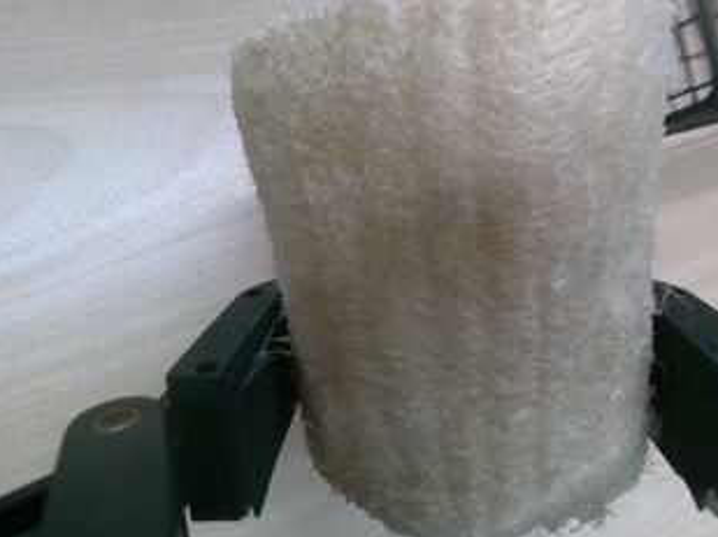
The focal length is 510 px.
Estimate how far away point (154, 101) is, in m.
0.142
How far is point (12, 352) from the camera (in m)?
0.132
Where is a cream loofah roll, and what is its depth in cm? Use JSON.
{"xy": [454, 254], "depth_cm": 5.1}
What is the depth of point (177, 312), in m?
0.144
